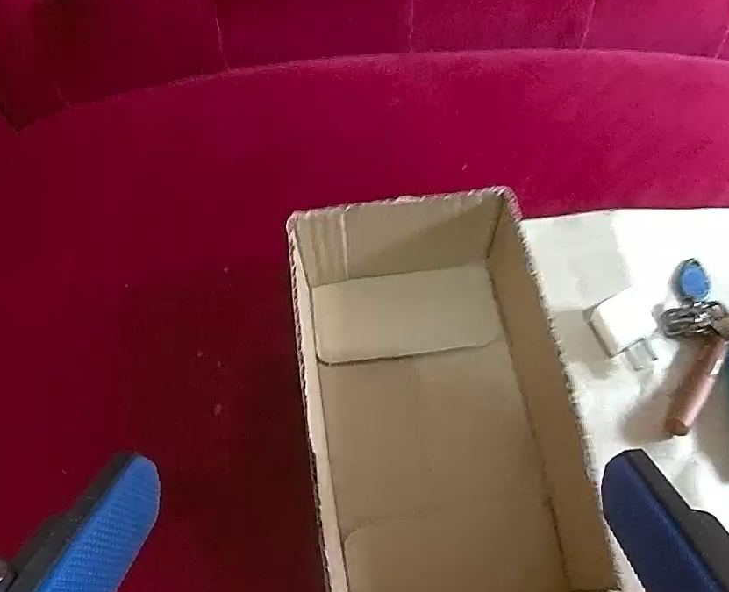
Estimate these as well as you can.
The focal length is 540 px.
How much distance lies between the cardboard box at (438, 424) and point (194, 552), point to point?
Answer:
Approximately 150 mm.
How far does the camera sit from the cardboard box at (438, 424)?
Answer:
Approximately 282 mm.
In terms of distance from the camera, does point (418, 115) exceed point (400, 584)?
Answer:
Yep.
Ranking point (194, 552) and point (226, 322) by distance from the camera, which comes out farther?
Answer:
Point (226, 322).
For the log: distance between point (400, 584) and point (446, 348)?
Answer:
Approximately 132 mm.
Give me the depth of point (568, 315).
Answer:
Approximately 315 mm.
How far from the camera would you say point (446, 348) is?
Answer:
Approximately 302 mm.
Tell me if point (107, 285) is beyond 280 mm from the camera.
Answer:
Yep.
